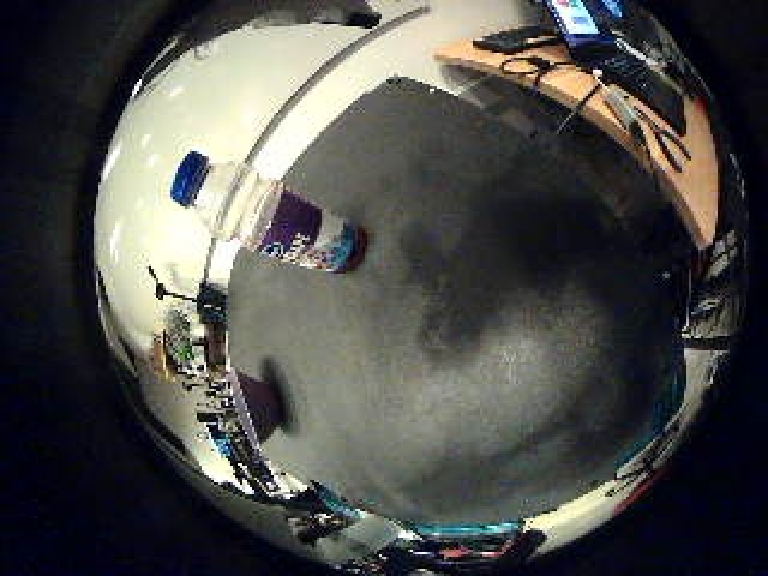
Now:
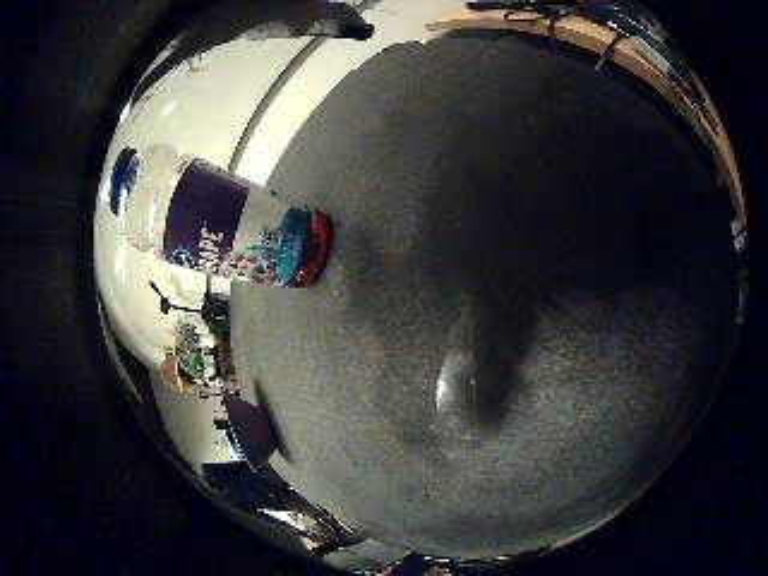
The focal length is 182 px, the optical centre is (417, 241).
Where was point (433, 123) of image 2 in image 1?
[434, 179]
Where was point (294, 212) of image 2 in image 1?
[345, 225]
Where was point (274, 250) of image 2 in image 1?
[337, 248]
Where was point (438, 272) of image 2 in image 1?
[432, 264]
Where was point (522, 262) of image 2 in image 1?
[470, 260]
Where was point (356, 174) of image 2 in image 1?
[382, 202]
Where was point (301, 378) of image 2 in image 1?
[331, 340]
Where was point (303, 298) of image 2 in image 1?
[338, 282]
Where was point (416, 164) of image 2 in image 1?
[423, 205]
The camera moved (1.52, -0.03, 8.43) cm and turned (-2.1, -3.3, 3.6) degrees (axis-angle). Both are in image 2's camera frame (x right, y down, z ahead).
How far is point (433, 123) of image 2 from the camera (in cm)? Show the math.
In image 1: (434, 179)
Lens distortion: too large to triangulate
Estimated depth: about 10.7 cm
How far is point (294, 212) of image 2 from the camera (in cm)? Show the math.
In image 1: (345, 225)
Lens distortion: too large to triangulate
Estimated depth: about 10.5 cm
